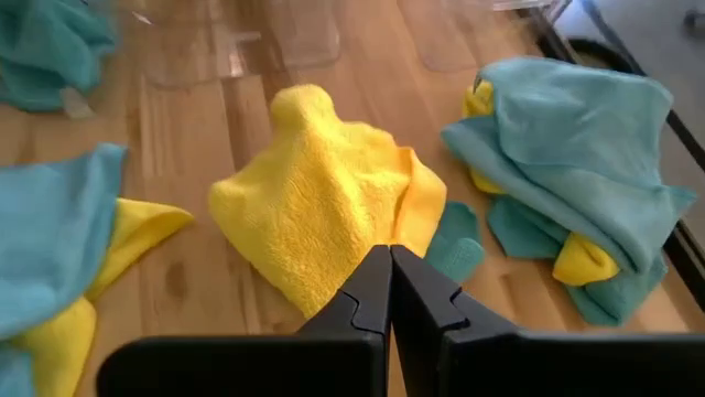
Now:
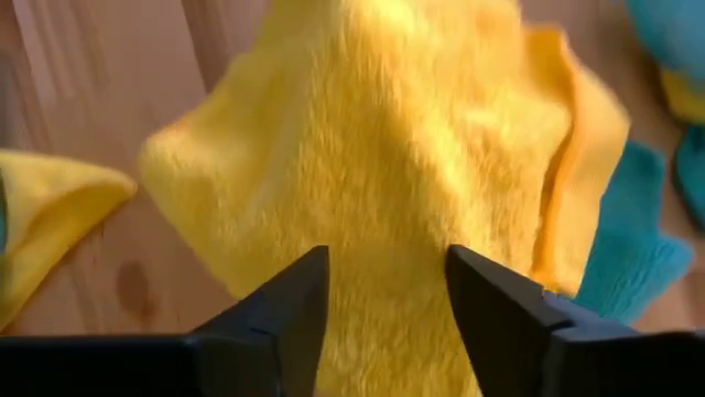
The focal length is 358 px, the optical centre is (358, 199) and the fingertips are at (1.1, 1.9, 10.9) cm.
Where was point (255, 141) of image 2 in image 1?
[265, 182]
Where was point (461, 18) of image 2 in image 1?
[359, 139]
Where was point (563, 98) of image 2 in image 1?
[408, 173]
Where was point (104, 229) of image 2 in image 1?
[163, 244]
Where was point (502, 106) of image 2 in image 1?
[377, 173]
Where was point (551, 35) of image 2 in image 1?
[406, 150]
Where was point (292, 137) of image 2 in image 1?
[286, 173]
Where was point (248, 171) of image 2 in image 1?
[262, 193]
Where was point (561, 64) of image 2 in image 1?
[409, 161]
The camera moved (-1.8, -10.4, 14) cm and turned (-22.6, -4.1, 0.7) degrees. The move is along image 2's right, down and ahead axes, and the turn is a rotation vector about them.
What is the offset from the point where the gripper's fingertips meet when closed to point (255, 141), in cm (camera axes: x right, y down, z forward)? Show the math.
Match in image 1: (265, 182)
Lens distortion: small
With the camera's turn undone = (265, 182) rotated by (22.6, 4.1, -0.7) degrees = (283, 32)
Shift in y = 32 − 141 = -109 px
Pixels from centre = 32 − 199 = -167 px
Depth = (focal length × move down − pixels from centre × move ahead) ÷ shift = (358 × (-10.4) − (-167) × 14) ÷ (-109) = (-3723.2 − (-2338)) ÷ (-109) = -1385.2 ÷ (-109) = 12.7 cm
Right of the camera = (x − centre x) × depth ÷ focal length = (255 − 358) × 12.7 ÷ 358 = -3.7 cm
Down from the camera = (y − centre y) × depth ÷ focal length = (141 − 199) × 12.7 ÷ 358 = -2.1 cm
Offset = (right, down, depth) − fingertips = (-3.7, -2.1, 12.7) − (1.1, 1.9, 10.9) = (-4.8, -4.0, 1.8) cm
Is that point where the fingertips would close? no
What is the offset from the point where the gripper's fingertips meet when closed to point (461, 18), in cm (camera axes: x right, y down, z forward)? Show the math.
Match in image 1: (359, 139)
Lens distortion: small
With the camera's turn undone = (359, 139) rotated by (22.6, 4.1, -0.7) degrees = (385, -26)
Shift in x = 385 − 461 = -76 px
Pixels from centre = 385 − 358 = 27 px
Depth = (focal length × move right − pixels from centre × move ahead) ÷ shift = (358 × (-1.8) − 27 × 14) ÷ (-76) = (-644.4 − 378) ÷ (-76) = -1022.4 ÷ (-76) = 13.5 cm
Right of the camera = (x − centre x) × depth ÷ focal length = (461 − 358) × 13.5 ÷ 358 = 3.9 cm
Down from the camera = (y − centre y) × depth ÷ focal length = (18 − 199) × 13.5 ÷ 358 = -6.8 cm
Offset = (right, down, depth) − fingertips = (3.9, -6.8, 13.5) − (1.1, 1.9, 10.9) = (2.8, -8.7, 2.6) cm
Is that point where the fingertips would close? no
